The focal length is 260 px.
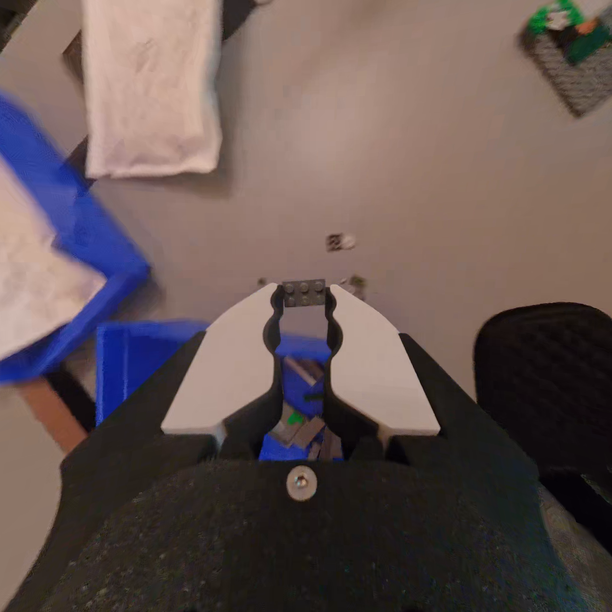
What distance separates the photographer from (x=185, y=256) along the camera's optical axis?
1.061ft

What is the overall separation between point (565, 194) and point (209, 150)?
35.6cm

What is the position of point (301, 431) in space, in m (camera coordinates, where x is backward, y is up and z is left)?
(-0.323, -0.158, 0.006)

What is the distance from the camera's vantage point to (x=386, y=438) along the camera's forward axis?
0.204 feet

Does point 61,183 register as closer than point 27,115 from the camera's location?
Yes

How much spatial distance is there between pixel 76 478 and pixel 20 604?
17mm

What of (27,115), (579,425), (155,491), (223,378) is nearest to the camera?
(155,491)

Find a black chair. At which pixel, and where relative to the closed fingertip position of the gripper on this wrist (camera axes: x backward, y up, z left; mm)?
(546, 381), offset (-114, -84, -242)

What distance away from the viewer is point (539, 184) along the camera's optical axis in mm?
253

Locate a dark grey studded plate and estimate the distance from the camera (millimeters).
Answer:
(304, 295), 144 millimeters

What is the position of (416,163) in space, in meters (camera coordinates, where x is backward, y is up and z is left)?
(-0.268, 0.148, -0.115)

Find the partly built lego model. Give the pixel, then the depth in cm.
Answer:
(569, 53), 23.1 cm

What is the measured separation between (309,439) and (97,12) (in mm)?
549

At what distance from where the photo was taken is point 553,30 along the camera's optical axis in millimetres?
231

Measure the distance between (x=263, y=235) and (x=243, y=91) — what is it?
0.16 meters

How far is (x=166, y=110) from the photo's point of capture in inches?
9.94

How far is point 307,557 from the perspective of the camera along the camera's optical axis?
0.04m

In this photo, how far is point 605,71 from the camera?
230 mm

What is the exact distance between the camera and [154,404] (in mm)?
67

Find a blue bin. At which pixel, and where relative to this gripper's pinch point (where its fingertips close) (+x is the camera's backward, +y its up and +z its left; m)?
[132, 357], offset (-0.130, -0.064, 0.183)

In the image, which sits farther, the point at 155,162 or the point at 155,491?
the point at 155,162
